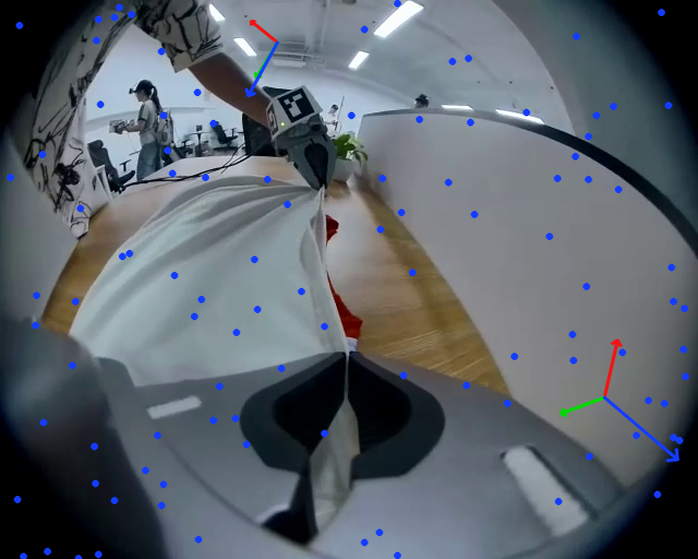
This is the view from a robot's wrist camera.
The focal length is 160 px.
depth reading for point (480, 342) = 6 inches
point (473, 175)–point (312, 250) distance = 10 inches
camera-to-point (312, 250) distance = 7 inches
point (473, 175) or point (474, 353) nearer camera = point (474, 353)
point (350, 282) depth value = 7 inches
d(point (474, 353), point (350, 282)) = 7 inches
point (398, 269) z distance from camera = 9 inches
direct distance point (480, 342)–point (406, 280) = 5 inches
